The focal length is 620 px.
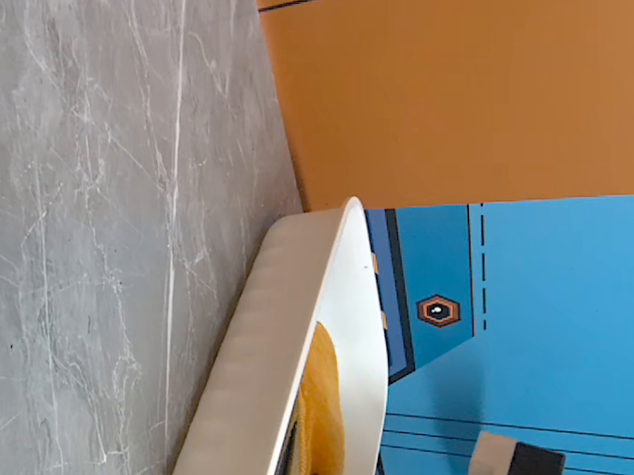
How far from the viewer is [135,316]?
1.110 ft

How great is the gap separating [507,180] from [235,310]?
27.8 centimetres

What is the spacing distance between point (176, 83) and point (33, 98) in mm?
137

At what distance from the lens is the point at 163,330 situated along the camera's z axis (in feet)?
1.204

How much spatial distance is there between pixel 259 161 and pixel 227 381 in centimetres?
19.1

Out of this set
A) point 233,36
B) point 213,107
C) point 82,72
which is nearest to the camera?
point 82,72

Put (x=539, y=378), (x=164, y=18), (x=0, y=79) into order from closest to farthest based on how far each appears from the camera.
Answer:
1. (x=0, y=79)
2. (x=164, y=18)
3. (x=539, y=378)

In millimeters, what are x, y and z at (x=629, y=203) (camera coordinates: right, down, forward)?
(248, -20, 623)

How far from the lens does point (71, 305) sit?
0.283 meters

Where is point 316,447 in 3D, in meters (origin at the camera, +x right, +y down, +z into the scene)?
(-0.003, 0.145, 0.460)

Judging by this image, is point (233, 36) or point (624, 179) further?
point (624, 179)

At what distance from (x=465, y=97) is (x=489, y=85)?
0.019 meters

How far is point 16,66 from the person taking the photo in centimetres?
25.4

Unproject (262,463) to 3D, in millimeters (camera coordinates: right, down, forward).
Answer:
(-31, 117, 339)

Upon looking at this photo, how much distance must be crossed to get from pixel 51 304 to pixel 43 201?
1.75 inches

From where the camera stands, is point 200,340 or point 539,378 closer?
point 200,340

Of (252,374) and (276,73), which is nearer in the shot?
(252,374)

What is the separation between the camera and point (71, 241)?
286mm

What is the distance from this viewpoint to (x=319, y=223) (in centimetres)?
49.7

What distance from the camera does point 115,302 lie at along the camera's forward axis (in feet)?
1.045

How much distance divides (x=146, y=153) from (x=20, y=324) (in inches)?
5.41

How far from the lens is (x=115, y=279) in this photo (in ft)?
1.048

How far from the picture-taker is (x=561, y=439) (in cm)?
82.3
